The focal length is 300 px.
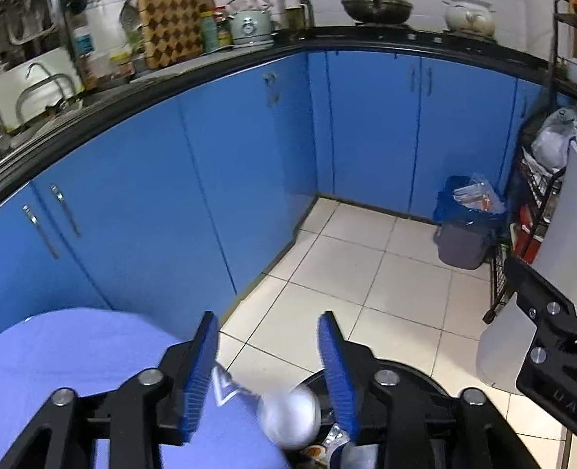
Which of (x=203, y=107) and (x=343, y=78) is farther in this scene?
(x=343, y=78)

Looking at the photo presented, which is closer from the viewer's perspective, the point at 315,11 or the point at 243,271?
the point at 243,271

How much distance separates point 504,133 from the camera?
879mm

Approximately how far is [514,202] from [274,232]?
3.208ft

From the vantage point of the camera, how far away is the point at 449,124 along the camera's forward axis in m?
0.982

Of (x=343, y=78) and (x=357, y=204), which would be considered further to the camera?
(x=357, y=204)

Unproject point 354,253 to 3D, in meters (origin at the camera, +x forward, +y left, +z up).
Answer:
(1.218, -0.273, -0.075)

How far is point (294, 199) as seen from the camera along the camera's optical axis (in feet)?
4.096

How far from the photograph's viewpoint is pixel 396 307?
990 mm

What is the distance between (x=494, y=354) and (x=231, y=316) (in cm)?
87.9

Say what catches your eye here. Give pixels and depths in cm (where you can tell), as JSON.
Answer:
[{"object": "blurred clear plastic cup", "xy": [291, 416]}, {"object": "black rack", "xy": [533, 209]}, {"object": "purple cloth", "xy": [73, 355], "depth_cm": 26.6}, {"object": "black round trash bin", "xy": [421, 378]}]

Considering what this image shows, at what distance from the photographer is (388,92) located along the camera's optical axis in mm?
1025

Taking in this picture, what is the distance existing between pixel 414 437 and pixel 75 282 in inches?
23.43

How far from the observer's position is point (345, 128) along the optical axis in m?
1.221

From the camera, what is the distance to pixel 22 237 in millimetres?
349

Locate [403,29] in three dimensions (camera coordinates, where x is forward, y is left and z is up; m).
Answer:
(1.031, -0.520, 0.902)

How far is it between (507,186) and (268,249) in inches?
39.38

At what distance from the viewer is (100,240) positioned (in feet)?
1.661
